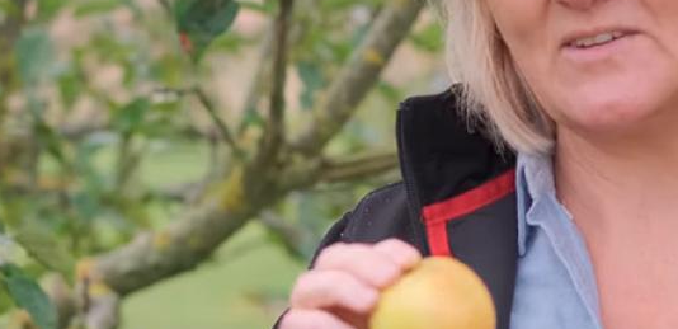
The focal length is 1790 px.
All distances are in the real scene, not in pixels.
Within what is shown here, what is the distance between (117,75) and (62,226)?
135cm

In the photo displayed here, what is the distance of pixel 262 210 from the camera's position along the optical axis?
107 inches

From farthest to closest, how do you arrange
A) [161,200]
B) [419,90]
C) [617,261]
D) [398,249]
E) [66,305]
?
[419,90]
[161,200]
[66,305]
[617,261]
[398,249]

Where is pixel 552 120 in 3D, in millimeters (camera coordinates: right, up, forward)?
(193, 40, 1611)

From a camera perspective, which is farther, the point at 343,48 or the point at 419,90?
the point at 419,90

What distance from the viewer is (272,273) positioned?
354 inches

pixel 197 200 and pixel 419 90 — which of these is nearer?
pixel 197 200

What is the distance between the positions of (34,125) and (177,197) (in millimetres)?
321

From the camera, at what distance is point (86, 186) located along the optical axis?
3129mm

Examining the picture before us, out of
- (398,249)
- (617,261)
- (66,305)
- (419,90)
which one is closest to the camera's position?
(398,249)

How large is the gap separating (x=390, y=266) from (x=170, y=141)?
1990 millimetres

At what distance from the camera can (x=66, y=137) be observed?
3324 millimetres

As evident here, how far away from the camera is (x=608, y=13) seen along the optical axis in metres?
1.41

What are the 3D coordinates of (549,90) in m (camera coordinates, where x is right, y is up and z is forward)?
(0.17, 0.06, 1.47)

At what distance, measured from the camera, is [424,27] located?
10.9 feet

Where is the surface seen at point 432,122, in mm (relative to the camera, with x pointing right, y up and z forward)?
(84, 38, 1604)

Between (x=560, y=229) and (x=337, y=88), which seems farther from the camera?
(x=337, y=88)

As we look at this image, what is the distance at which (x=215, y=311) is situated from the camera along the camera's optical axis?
8103 millimetres

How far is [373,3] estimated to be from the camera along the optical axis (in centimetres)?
307

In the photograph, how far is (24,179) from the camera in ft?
10.7

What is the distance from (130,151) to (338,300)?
6.88 feet

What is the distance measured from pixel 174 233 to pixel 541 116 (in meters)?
1.22

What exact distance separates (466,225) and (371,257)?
28cm
